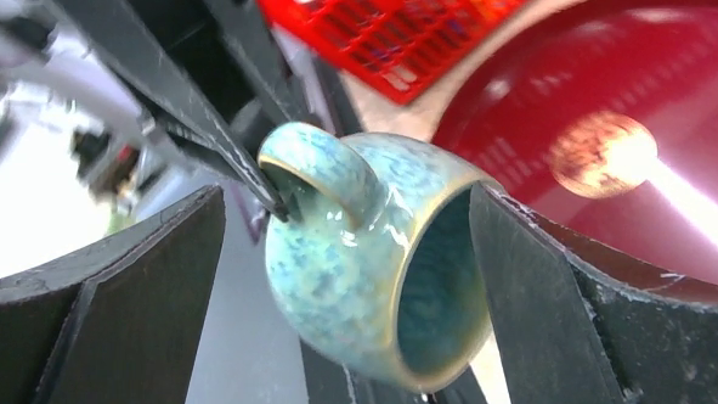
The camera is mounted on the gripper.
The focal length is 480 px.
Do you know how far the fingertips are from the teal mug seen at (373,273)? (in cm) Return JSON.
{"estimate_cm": 3.6}

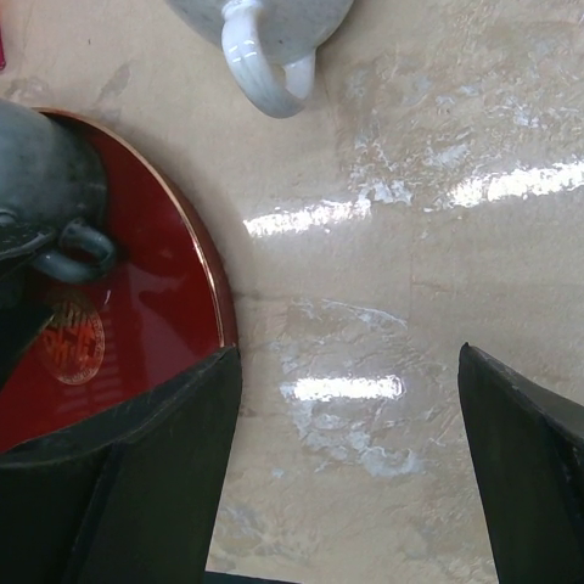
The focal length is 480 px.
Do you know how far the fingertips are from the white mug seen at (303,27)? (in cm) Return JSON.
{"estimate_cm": 15.5}

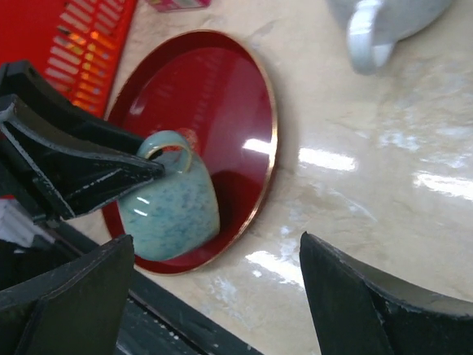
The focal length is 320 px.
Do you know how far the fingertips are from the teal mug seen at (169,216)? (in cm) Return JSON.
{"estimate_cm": 13.9}

